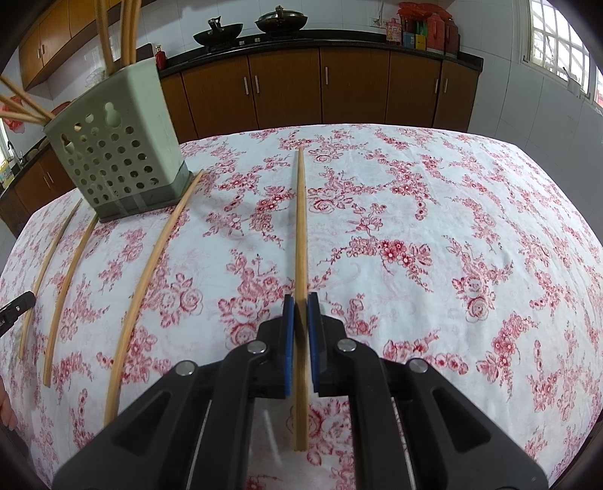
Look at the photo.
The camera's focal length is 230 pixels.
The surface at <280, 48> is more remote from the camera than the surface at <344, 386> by 0.793m.
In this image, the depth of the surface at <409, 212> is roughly 0.175m.
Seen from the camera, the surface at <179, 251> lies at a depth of 0.161m.
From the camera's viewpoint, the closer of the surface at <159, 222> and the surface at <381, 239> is the surface at <381, 239>.
